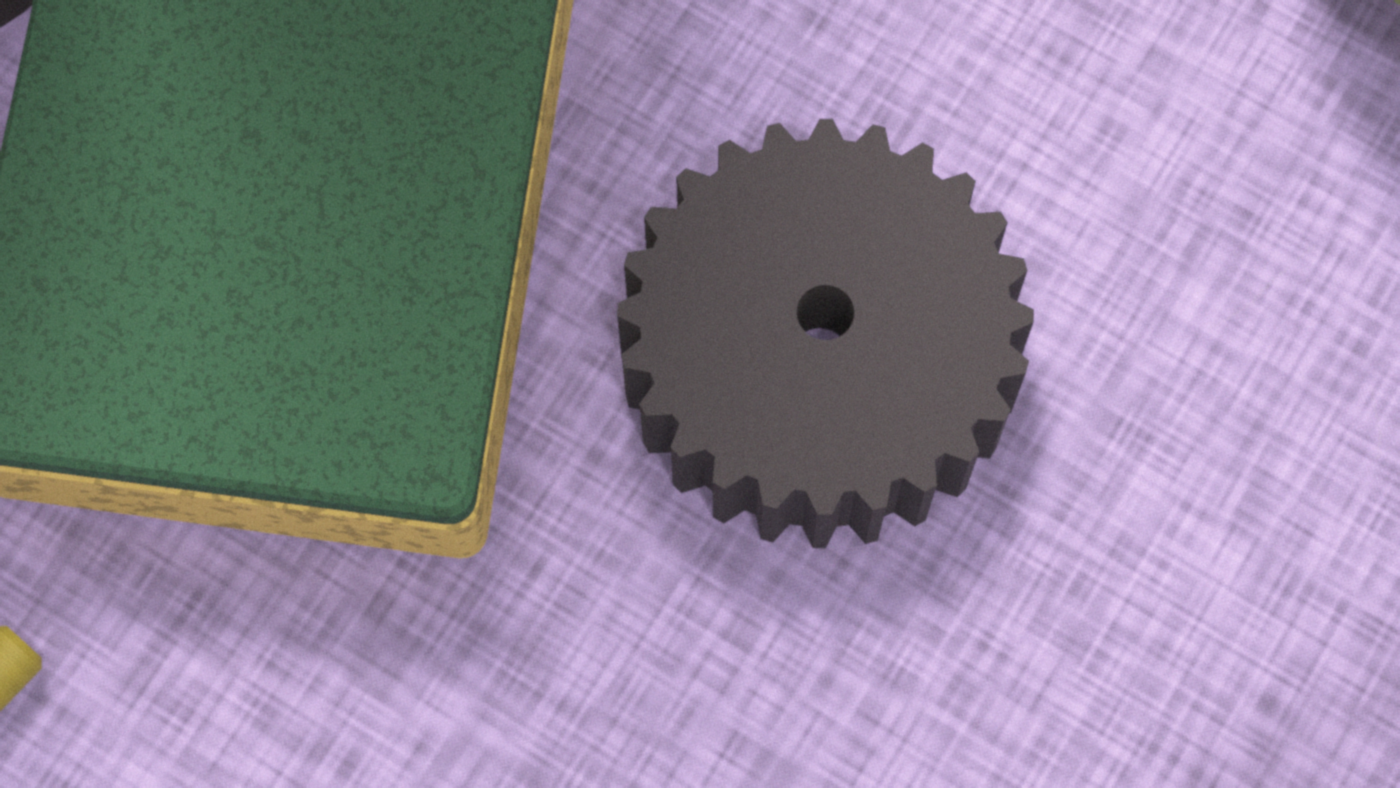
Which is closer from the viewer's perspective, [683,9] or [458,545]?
[458,545]

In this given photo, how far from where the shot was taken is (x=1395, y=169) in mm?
395

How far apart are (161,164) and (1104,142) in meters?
0.13

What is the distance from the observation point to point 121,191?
1.206 feet

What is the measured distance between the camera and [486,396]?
36.0cm

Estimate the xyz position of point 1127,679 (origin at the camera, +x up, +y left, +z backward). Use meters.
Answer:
(-0.037, -0.056, -0.375)

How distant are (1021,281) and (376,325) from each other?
8.4 cm

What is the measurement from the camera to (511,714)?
374mm

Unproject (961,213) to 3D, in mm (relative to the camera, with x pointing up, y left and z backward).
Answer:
(24, -34, -374)

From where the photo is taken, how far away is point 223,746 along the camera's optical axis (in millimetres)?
373

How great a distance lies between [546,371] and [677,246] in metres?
0.03

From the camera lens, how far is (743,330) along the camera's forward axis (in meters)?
0.37

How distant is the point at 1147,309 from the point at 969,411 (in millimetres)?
38

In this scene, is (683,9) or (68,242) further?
(683,9)

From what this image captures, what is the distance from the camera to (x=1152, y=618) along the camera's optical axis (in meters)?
0.38

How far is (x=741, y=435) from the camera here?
36.5 centimetres

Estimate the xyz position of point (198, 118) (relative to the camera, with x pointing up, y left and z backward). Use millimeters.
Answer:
(36, 65, -370)

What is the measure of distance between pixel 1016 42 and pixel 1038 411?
2.11 inches

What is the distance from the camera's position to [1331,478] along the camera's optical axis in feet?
1.26

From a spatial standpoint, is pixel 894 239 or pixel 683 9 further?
pixel 683 9

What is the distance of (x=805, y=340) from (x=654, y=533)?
3.4 centimetres
